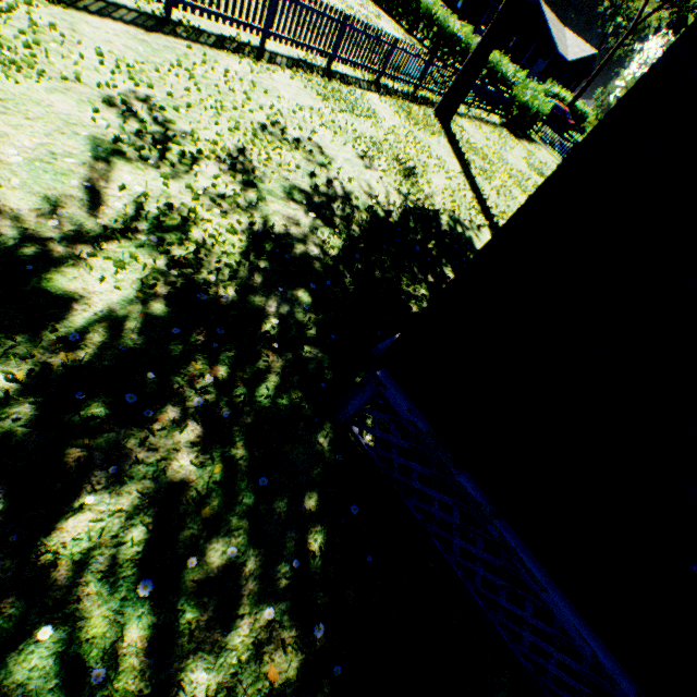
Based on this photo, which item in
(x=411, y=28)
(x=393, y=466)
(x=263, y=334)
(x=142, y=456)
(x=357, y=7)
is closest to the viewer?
(x=142, y=456)

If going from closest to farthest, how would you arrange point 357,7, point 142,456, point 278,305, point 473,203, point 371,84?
point 142,456 < point 278,305 < point 473,203 < point 371,84 < point 357,7

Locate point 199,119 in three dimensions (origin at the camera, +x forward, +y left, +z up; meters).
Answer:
(5.95, 2.54, 3.92)

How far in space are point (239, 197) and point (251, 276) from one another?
5.27 feet

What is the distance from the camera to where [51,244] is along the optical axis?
3436mm

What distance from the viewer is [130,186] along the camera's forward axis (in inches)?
171

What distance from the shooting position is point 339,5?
18.4m

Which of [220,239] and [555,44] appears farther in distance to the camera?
[555,44]

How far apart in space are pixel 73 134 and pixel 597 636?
7320mm

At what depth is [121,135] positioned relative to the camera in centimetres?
473

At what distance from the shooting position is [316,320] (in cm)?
448

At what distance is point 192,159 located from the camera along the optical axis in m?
5.22

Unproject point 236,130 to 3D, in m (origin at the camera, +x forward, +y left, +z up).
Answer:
(6.28, 2.01, 3.93)

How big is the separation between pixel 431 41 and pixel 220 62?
79.8 feet

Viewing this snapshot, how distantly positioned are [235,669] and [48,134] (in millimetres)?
5856

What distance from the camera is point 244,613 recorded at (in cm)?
250

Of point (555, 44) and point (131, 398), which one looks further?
point (555, 44)

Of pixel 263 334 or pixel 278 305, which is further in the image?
pixel 278 305

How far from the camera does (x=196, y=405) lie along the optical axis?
3.14m

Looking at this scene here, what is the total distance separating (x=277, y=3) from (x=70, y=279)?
9.86 metres

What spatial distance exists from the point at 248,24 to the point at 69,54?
549cm

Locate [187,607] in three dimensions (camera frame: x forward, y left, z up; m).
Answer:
(2.38, 1.10, -1.77)

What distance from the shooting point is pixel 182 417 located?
3.07 meters
